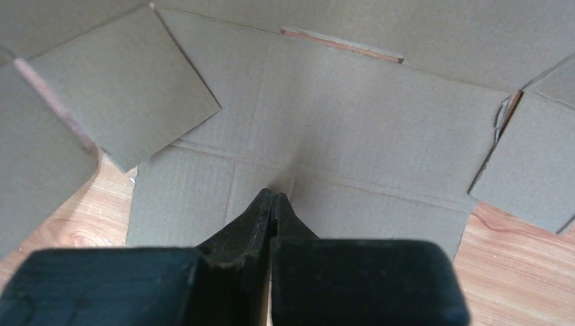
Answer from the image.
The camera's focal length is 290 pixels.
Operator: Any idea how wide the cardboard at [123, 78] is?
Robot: 59 mm
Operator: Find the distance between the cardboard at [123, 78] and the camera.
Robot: 138 mm
